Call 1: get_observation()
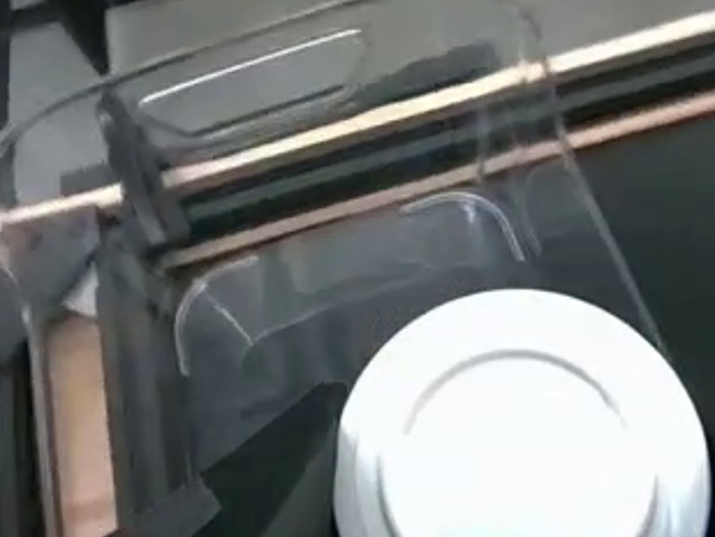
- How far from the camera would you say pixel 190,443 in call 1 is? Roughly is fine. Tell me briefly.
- It's about 0.30 metres away.
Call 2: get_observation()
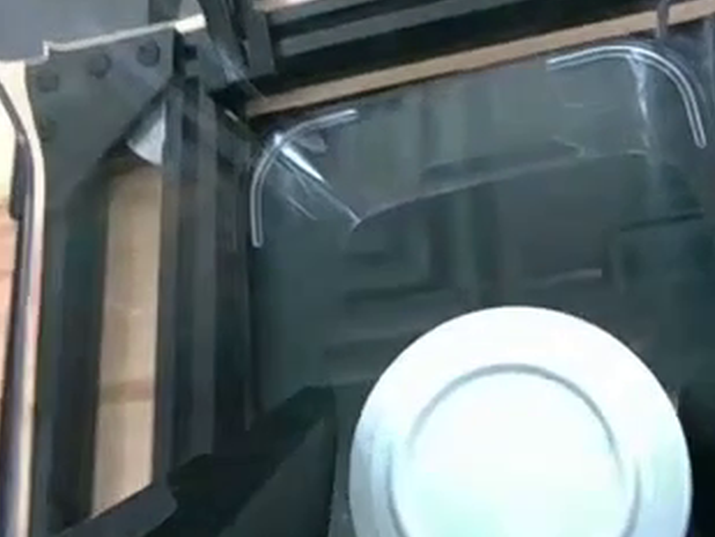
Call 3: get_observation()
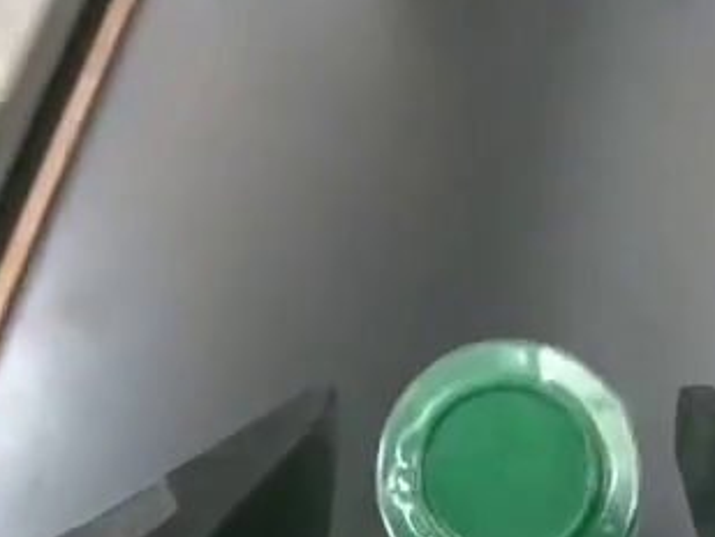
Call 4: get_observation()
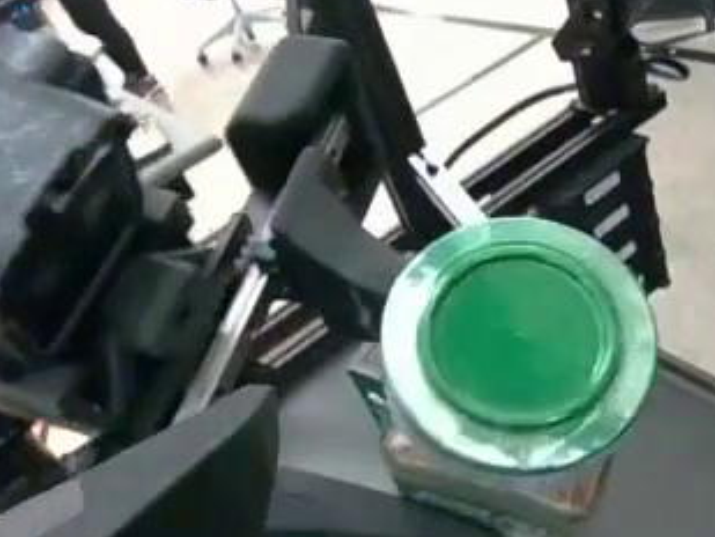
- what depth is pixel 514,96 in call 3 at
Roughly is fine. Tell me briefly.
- Close to 0.27 metres.
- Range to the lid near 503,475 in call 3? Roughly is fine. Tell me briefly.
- Close to 0.12 metres.
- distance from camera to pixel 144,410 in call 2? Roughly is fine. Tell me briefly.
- About 0.25 metres.
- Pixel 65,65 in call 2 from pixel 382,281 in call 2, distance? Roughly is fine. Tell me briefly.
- Straight line: 0.14 metres.
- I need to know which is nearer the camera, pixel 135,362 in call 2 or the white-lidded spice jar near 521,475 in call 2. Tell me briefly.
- The white-lidded spice jar near 521,475 in call 2, by the look of it.
